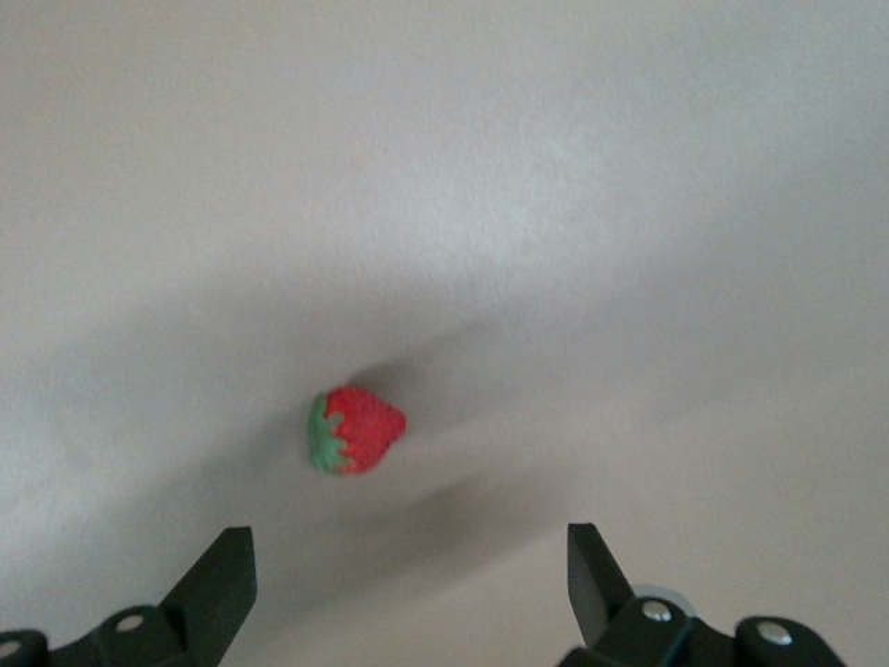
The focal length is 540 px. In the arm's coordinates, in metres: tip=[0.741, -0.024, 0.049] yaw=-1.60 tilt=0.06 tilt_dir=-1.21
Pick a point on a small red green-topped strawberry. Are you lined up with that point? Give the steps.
Small red green-topped strawberry: pixel (353, 427)
Where the gripper would land: (412, 466)
Offset right in the picture ~ -0.021 m
Offset up in the picture ~ 0.025 m
Picture right, in the arm's axes = (cos(yaw), sin(yaw)) = (cos(-1.60), sin(-1.60)) = (-0.029, -1.000)
Picture up, in the arm's axes = (-sin(yaw), cos(yaw)) = (1.000, -0.029)
Move = offset right * picture right + offset up * picture up = -0.021 * (-0.029, -1.000) + 0.025 * (1.000, -0.029) = (0.026, 0.020) m
Goal = tip + move = (0.741, -0.024) + (0.026, 0.020) = (0.767, -0.004) m
Length of the move = sqrt(0.026**2 + 0.020**2) = 0.033 m
Lined up (within 0.02 m)? 0.033 >= 0.02, so no
